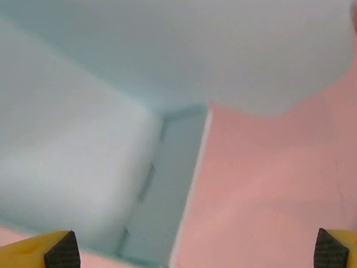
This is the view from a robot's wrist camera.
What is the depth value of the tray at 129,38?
About 0.19 m.
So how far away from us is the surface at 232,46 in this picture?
About 0.19 m.
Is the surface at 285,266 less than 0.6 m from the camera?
Yes.
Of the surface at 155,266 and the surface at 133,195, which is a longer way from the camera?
The surface at 133,195.
